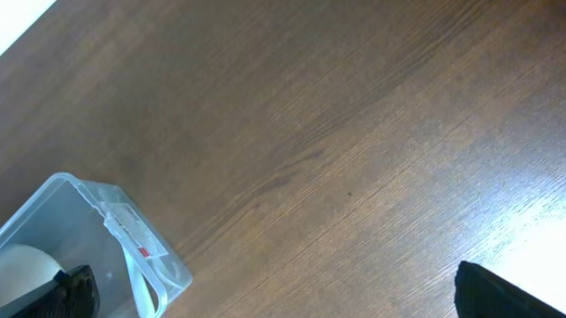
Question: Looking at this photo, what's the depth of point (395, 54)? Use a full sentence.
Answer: Point (395, 54) has a depth from the camera of 41.5 cm.

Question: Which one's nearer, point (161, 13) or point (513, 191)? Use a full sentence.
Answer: Between point (161, 13) and point (513, 191), the one closer to the camera is point (513, 191).

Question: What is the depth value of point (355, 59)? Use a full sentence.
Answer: In camera coordinates, point (355, 59) has a depth of 42.1 cm.

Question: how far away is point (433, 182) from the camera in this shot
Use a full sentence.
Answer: Looking through the camera, point (433, 182) is about 39.5 cm away.

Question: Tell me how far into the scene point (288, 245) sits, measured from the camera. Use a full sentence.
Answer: The distance from the camera to point (288, 245) is 41.1 cm.

